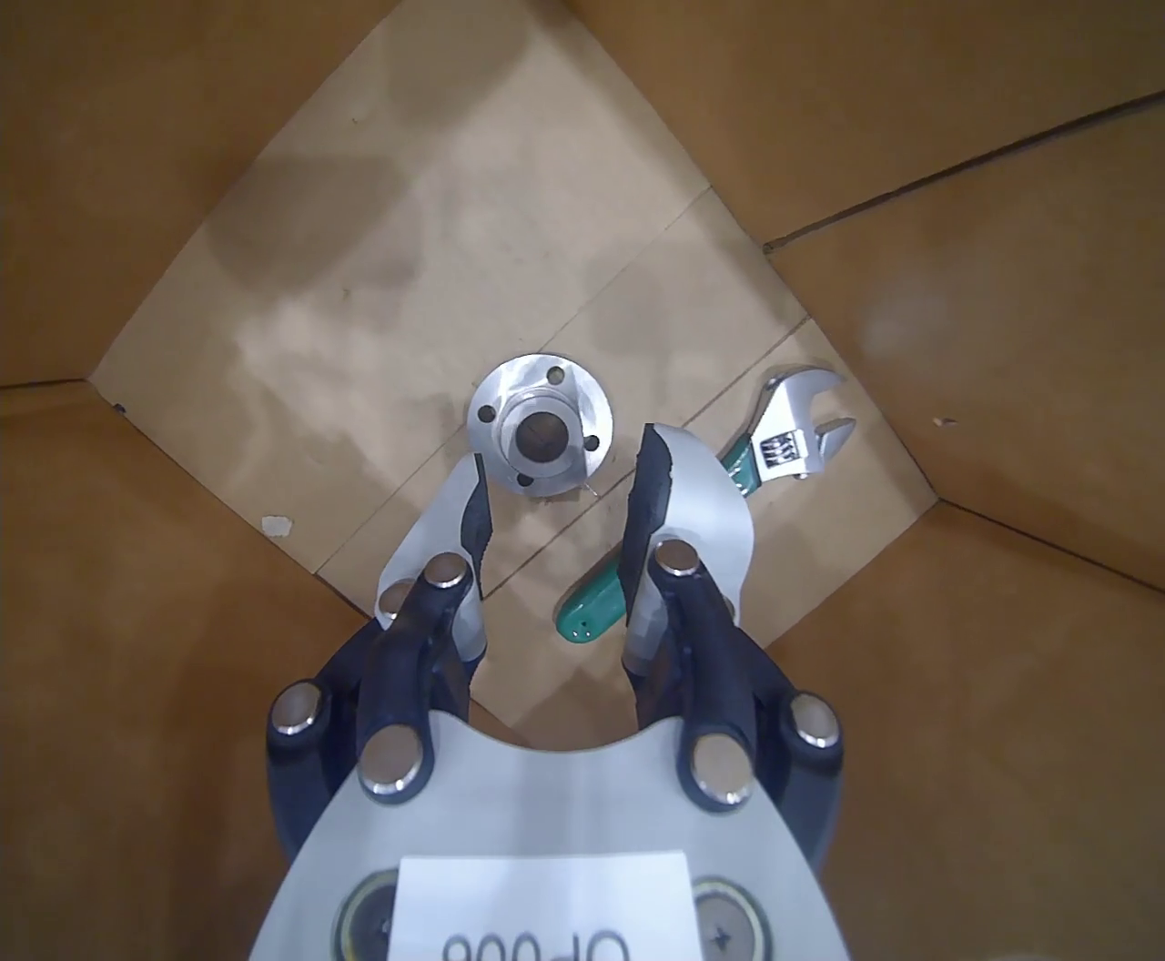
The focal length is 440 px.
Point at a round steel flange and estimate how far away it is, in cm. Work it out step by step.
Position in the image: (540, 415)
Edges: (480, 384), (599, 464)
Apparent span = sqrt((599 - 480)^2 + (464 - 384)^2) = 143 px
Actual span: about 5.6 cm
Distance from the camera = focal length * actual span / apparent span = 440 * 5.6 / 143 = 17.2 cm
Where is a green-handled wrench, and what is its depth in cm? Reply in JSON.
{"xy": [783, 441], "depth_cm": 17.2}
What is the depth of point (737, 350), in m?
0.171
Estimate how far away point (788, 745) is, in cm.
6.2
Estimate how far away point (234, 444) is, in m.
0.170
